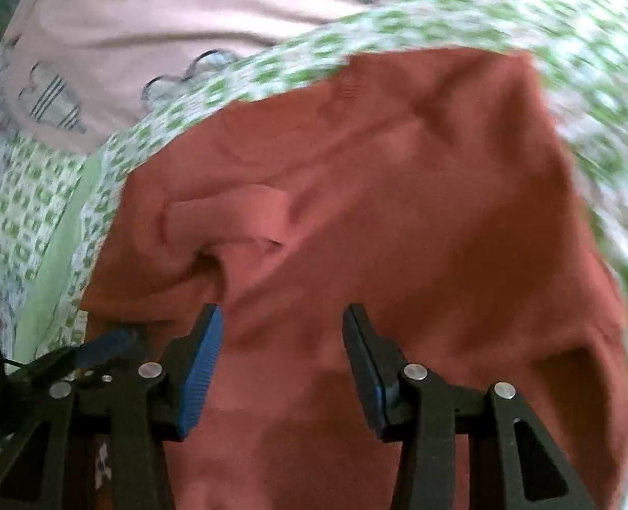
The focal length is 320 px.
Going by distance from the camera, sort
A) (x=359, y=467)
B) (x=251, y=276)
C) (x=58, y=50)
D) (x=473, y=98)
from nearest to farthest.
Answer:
(x=359, y=467)
(x=473, y=98)
(x=251, y=276)
(x=58, y=50)

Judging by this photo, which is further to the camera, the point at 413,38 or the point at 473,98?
the point at 413,38

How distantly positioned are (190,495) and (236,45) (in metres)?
0.493

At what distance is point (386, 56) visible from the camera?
0.735ft

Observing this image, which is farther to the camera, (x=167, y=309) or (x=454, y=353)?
(x=167, y=309)

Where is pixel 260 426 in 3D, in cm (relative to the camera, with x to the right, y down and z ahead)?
(-3.2, 11.3, 18.3)

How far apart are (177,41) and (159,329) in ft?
1.231

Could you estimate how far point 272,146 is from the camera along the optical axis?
0.283 metres

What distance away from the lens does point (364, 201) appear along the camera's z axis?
8.27 inches

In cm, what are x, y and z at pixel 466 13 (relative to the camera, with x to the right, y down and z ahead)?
(16.2, -23.5, 21.9)

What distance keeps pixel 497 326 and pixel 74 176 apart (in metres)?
0.783

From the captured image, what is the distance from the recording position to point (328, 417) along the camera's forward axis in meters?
0.164

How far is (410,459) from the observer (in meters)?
0.054

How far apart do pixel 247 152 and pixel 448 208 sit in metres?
0.206

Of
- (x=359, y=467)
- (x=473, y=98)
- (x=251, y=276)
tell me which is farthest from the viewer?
(x=251, y=276)

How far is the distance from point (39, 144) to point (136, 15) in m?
0.462

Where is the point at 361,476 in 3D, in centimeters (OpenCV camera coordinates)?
(2.7, 11.4, 13.1)

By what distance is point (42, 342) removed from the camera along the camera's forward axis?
1.124 feet

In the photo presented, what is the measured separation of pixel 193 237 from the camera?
0.248 metres

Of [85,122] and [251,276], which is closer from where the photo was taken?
[251,276]

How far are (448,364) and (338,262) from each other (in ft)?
0.316

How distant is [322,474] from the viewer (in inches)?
5.64

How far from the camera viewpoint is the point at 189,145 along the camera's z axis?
1.081 feet
